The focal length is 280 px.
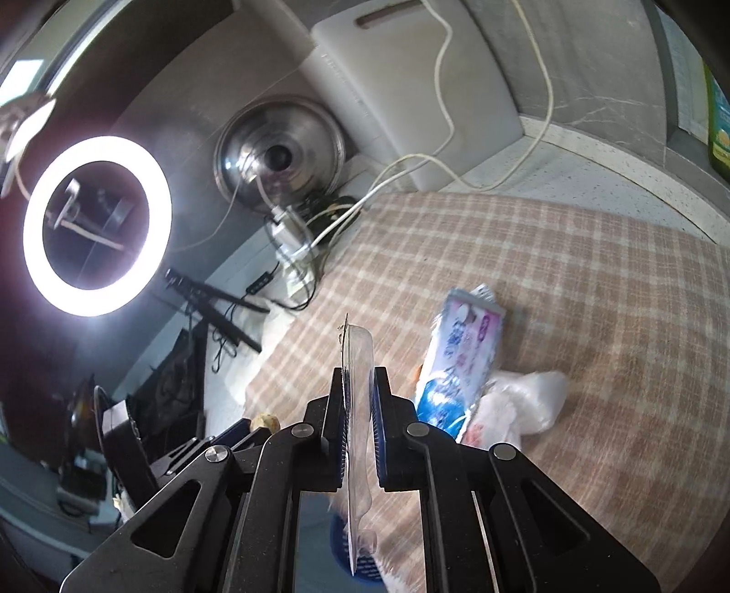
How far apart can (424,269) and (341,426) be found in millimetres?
308

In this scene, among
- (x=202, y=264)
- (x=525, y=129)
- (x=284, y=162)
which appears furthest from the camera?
(x=202, y=264)

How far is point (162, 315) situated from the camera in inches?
28.78

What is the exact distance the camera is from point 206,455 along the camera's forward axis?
0.063 metres

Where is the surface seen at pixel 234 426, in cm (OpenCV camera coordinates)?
(-13.6, 13.4, 26.0)

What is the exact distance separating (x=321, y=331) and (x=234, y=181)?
1.391ft

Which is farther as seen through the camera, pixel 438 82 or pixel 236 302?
pixel 236 302

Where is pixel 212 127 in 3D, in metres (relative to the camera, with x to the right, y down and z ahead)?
(-0.337, -0.401, 0.482)

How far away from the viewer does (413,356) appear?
30.6 centimetres

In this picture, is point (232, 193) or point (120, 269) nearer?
point (120, 269)

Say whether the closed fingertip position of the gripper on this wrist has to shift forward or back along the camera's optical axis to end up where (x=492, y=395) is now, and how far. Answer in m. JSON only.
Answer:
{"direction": "forward", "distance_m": 0.062}

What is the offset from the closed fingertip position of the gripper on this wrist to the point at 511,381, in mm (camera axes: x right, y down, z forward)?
(113, 23, 55)

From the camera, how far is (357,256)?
45.2cm

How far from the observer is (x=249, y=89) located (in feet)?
1.497

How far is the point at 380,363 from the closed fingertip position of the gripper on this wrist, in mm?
199

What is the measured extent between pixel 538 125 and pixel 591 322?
0.405 metres

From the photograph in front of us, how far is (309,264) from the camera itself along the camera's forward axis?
18.70 inches

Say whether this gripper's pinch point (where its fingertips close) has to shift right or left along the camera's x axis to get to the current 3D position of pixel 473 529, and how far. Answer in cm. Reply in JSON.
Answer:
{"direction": "right", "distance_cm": 2.3}

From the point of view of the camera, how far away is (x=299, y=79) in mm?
475

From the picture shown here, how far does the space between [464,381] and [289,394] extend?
0.247 m

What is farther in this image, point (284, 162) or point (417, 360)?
point (284, 162)

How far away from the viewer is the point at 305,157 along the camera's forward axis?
1.857ft

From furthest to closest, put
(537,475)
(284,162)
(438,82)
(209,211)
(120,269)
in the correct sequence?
(209,211) > (284,162) > (438,82) > (120,269) > (537,475)

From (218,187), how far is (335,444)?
0.659 metres

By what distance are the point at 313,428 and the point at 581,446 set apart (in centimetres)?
22.0

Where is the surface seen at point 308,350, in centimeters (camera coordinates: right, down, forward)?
(-7.5, 6.9, 39.6)

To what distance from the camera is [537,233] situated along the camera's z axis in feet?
0.979
